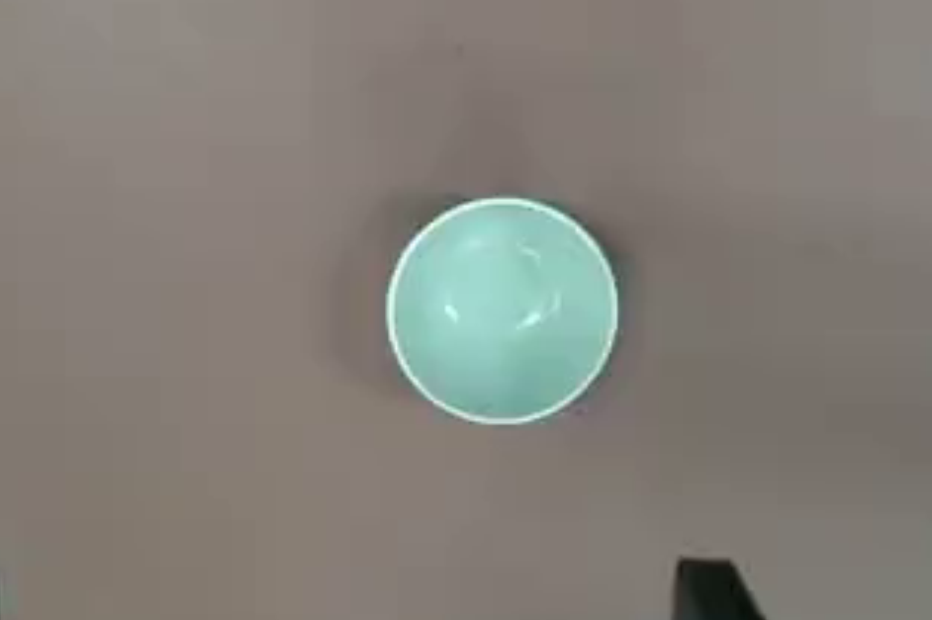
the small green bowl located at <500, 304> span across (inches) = 5
